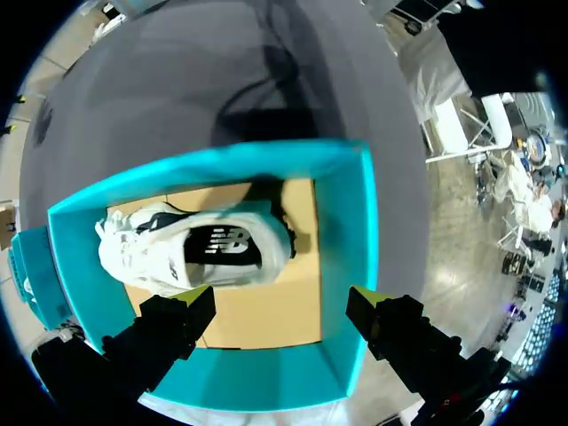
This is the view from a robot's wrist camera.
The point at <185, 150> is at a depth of 23.4 centimeters.
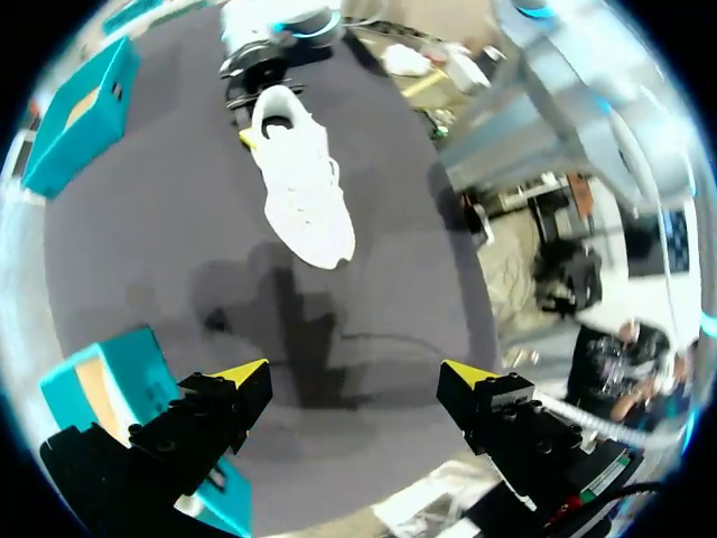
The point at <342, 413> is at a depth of 36.7 centimeters.
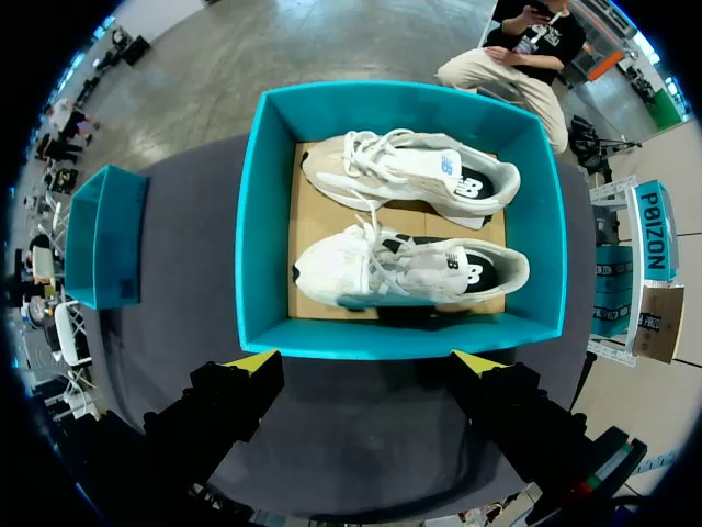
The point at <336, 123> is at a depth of 28.3 centimeters.
